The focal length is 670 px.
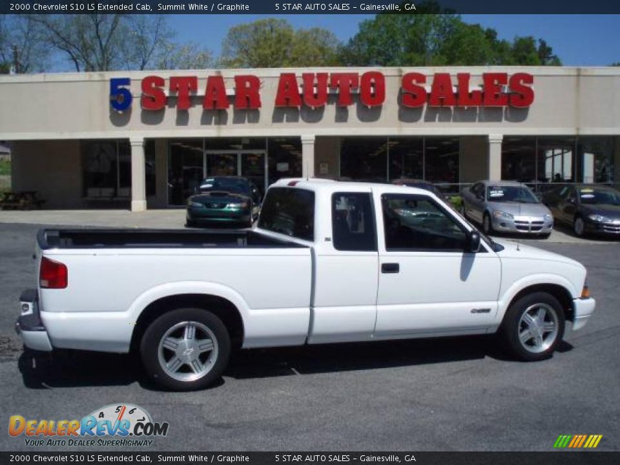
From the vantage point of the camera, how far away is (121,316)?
5.23 m

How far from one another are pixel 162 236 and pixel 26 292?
4.90ft

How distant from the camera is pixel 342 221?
5855 mm

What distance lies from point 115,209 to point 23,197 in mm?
3772

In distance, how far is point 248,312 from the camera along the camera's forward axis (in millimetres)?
5516

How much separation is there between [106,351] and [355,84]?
20.0 meters

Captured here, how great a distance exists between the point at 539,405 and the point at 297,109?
791 inches

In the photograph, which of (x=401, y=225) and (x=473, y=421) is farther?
(x=401, y=225)

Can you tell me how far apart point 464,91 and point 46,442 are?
2178cm

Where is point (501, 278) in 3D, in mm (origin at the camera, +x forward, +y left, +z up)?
(6238, -1794, -433)

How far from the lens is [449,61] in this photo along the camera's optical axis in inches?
2440

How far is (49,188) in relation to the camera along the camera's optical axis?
2767cm

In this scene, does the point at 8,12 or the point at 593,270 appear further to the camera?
the point at 8,12

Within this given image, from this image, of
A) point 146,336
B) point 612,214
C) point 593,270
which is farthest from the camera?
point 612,214

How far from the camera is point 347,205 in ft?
19.5

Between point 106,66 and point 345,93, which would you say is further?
point 106,66

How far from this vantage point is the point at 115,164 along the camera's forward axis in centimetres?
2759

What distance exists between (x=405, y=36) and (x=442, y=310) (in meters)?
60.6

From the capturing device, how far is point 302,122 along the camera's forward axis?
24422 mm

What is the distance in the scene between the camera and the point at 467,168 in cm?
2675

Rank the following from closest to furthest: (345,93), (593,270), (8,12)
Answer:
(593,270)
(345,93)
(8,12)

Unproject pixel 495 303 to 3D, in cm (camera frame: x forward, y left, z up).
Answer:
(625, -174, -67)

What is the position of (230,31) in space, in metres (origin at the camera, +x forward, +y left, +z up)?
(62.78, 7.52, 18.91)
